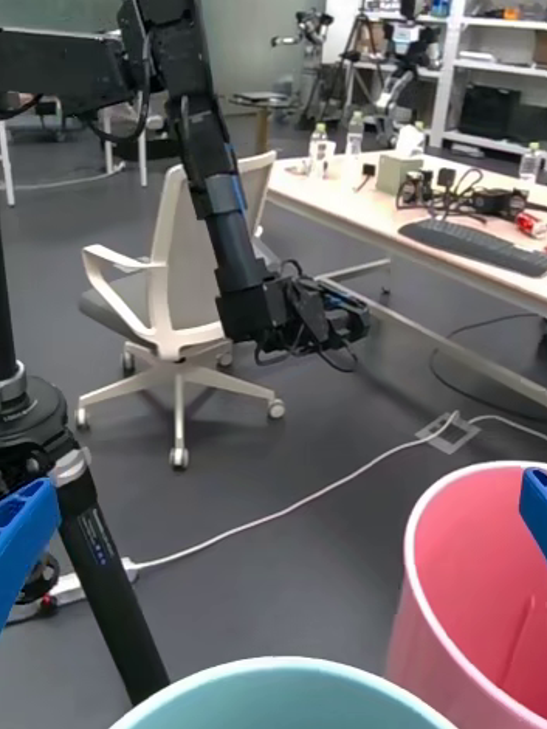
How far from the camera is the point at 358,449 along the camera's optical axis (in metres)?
2.065

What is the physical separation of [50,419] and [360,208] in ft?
5.103

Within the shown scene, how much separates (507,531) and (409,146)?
1.995 meters

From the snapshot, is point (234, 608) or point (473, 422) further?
point (473, 422)

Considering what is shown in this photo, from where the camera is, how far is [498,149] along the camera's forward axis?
21.925 feet

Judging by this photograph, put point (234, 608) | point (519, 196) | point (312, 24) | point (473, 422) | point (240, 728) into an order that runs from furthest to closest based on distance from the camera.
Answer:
point (312, 24), point (473, 422), point (519, 196), point (234, 608), point (240, 728)

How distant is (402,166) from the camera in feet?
6.755

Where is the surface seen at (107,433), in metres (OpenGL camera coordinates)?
(-0.561, -0.230, -2.101)

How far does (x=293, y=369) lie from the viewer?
2506 mm

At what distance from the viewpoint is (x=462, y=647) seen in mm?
402

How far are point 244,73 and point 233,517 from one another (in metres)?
6.840

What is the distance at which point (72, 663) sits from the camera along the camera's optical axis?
1.374 m

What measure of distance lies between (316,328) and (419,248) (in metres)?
1.212

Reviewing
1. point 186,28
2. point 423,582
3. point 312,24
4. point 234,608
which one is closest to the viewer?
point 423,582

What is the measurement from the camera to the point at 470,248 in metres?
1.586

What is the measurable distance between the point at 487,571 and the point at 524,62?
7269 millimetres

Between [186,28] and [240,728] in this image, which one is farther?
[186,28]

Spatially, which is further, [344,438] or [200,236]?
[344,438]

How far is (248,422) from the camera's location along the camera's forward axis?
85.54 inches

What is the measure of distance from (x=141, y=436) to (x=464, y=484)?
1.838 metres

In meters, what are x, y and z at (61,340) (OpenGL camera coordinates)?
(-0.902, 0.107, -2.611)

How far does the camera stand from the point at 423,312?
3.061 meters

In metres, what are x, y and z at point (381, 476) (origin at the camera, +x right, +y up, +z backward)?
(0.344, -0.352, -1.940)
